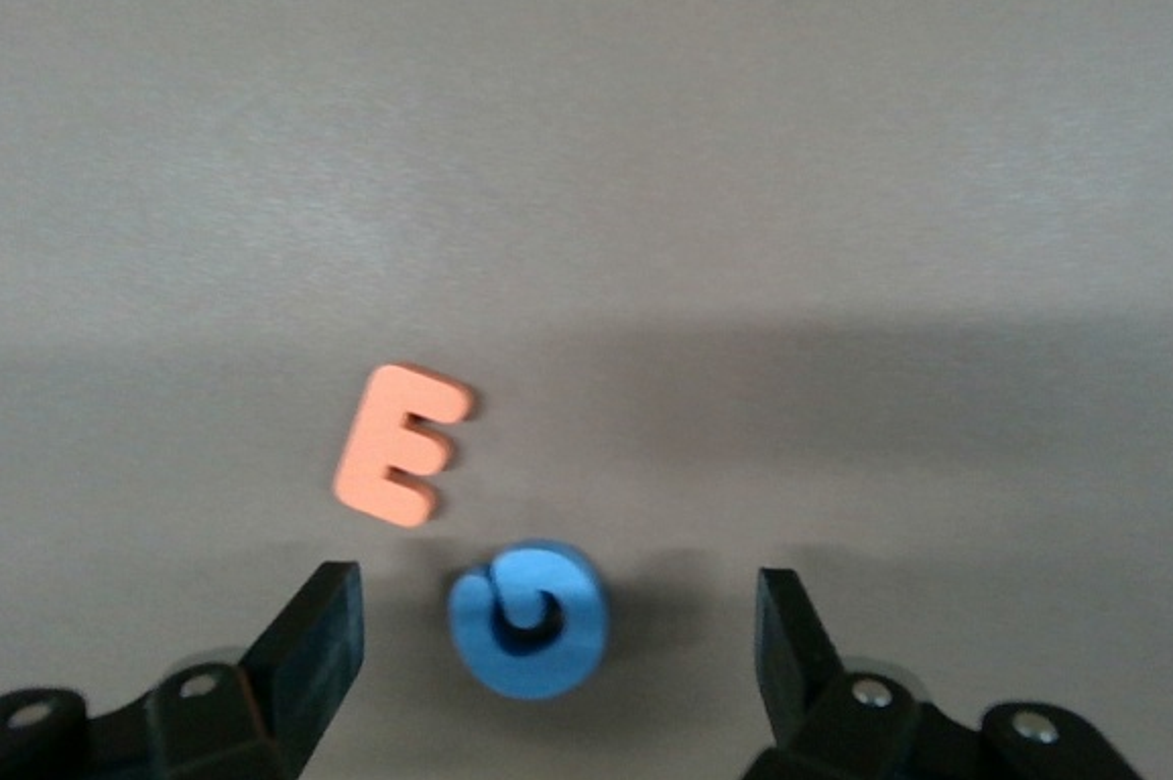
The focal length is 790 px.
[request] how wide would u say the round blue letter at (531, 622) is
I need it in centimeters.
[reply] 3.3
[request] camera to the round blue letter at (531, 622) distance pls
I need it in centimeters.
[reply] 16.4
